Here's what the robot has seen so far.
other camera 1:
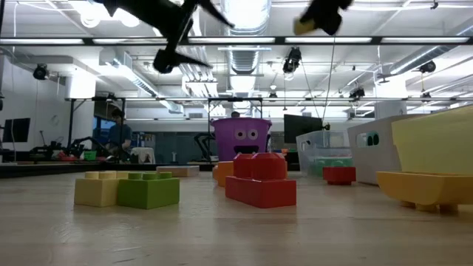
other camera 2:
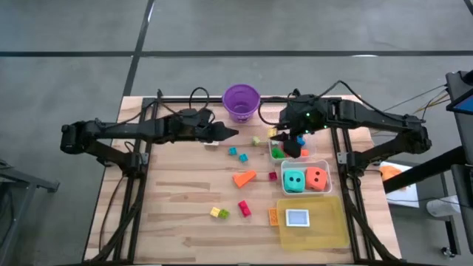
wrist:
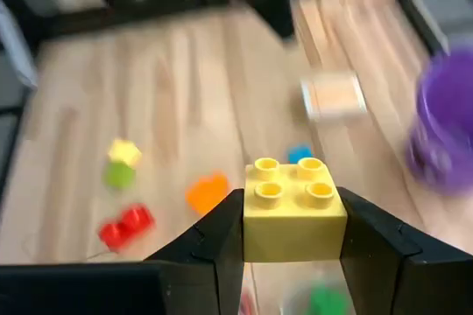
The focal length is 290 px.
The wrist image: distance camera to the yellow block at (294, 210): 89 millimetres.
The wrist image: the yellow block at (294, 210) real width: 32 millimetres.
